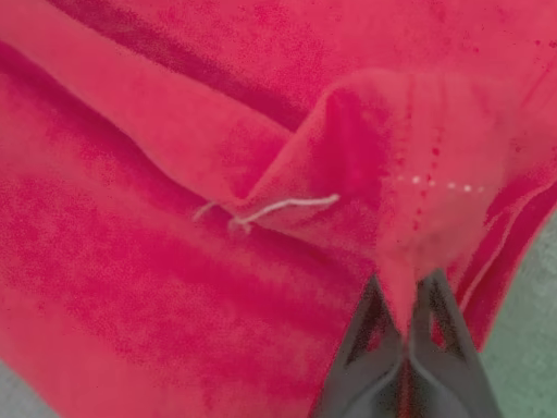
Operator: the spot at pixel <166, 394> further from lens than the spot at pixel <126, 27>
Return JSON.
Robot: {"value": false}
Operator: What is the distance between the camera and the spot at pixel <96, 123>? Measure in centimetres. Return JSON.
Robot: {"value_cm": 15.2}
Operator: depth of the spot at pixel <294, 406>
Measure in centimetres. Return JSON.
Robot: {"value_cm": 12.6}
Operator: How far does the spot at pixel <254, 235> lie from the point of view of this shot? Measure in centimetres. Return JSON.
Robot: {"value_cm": 13.4}
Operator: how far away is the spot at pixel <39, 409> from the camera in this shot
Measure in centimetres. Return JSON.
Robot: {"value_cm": 14.5}
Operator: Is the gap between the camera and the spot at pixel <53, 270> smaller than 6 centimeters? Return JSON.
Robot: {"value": false}
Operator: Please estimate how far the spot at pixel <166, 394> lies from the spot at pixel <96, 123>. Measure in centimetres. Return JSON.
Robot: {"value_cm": 7.1}
